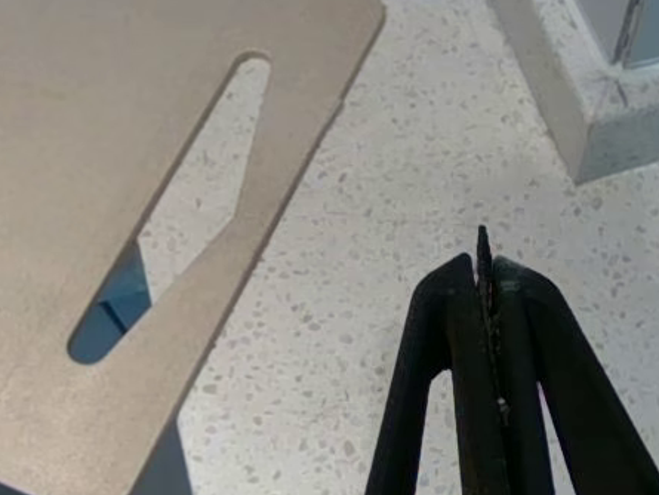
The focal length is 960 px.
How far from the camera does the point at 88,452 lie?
332 mm

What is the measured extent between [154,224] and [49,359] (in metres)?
0.066

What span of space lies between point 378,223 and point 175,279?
8.0 centimetres

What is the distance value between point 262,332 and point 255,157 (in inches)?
3.02

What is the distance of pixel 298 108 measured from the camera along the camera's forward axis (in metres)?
0.400

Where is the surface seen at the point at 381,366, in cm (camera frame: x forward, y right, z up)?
(34.3, 1.9, -4.4)

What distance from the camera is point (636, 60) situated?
0.340 metres

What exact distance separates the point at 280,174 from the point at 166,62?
7.5 centimetres

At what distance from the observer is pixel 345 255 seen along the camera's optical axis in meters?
0.367

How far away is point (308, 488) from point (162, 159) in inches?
5.85

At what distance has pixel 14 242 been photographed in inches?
14.79

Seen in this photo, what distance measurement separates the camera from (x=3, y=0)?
1.429 ft

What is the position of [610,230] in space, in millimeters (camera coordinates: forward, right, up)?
(365, 109, 6)

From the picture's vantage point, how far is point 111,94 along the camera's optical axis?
1.341 ft

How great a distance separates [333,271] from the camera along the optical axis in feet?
1.194

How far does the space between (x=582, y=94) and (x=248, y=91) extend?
139 millimetres

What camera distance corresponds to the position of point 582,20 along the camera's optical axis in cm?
35.5

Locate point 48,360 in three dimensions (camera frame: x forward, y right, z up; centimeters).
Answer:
(35.1, -10.2, -4.2)
